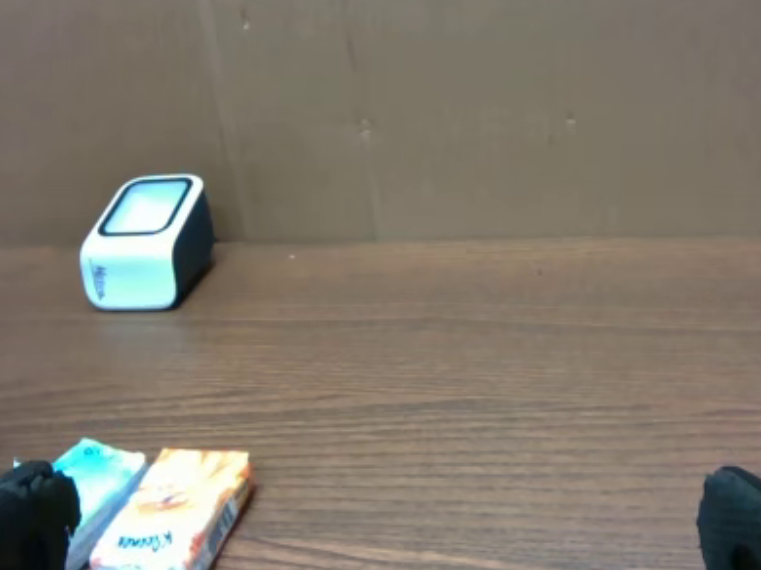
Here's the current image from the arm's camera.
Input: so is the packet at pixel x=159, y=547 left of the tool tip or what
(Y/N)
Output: Y.
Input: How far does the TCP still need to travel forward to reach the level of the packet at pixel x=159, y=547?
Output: ~13.7 cm.
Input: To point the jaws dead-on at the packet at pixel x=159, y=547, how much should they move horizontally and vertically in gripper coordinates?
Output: 11.1 cm left, 16.7 cm down.
